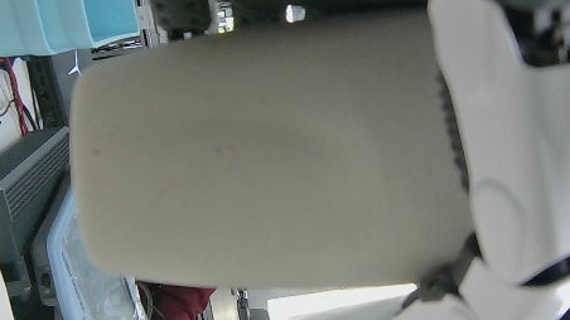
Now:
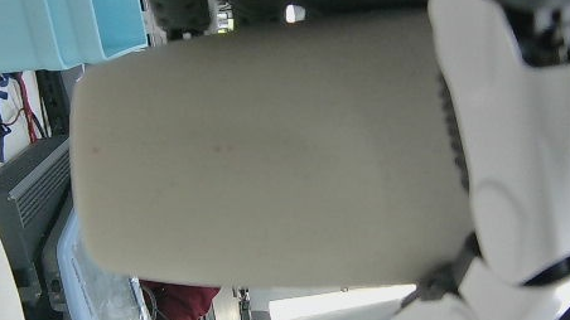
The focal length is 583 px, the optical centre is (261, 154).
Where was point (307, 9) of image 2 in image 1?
on the gripper
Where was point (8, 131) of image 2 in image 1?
out of view
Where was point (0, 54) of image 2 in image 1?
out of view
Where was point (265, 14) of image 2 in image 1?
on the gripper
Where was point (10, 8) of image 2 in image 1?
out of view
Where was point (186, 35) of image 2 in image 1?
on the gripper
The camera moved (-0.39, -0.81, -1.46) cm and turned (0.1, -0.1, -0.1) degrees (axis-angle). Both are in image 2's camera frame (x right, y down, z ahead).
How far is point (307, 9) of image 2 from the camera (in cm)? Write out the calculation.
In image 1: it moves with the camera, so can't triangulate
Depth by eye ≈ 10.8 cm
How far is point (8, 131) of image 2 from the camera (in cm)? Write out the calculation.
In image 1: out of view, so can't triangulate
Depth by eye ≈ 72.7 cm
